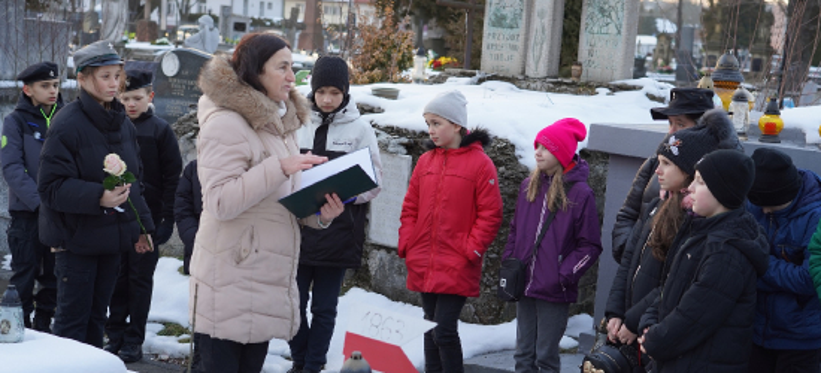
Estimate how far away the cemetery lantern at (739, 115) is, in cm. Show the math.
Edge pixels: (741, 87), (740, 136)
True size: about 30.9 cm
Size in pixels = sqrt((741 - 740)^2 + (136 - 87)^2) = 49 px
Focal length: about 870 px
Distance = focal length * true size / size in pixels = 870 * 30.9 / 49 = 548.6 cm
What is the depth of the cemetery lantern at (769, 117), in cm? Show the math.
Edge pixels: (771, 98), (771, 142)
True size: about 27.5 cm
Size in pixels = 142 - 98 = 44 px
Distance = focal length * true size / size in pixels = 870 * 27.5 / 44 = 543.8 cm
